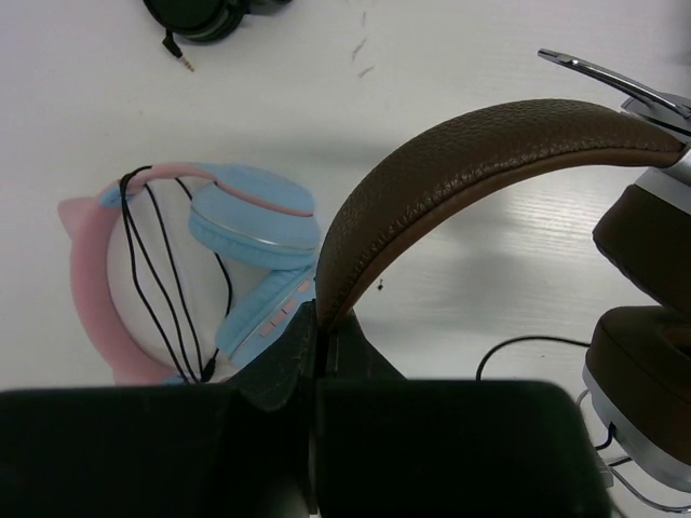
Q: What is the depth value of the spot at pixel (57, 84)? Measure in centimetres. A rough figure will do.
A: 33 cm.
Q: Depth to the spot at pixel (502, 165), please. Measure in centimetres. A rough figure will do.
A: 10 cm.
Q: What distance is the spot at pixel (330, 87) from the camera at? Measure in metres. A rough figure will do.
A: 0.31 m.
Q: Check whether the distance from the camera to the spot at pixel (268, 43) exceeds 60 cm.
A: Nope.
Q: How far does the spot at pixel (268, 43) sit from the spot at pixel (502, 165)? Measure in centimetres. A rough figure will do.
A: 27 cm.
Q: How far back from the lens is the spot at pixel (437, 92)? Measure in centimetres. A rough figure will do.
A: 31 cm.
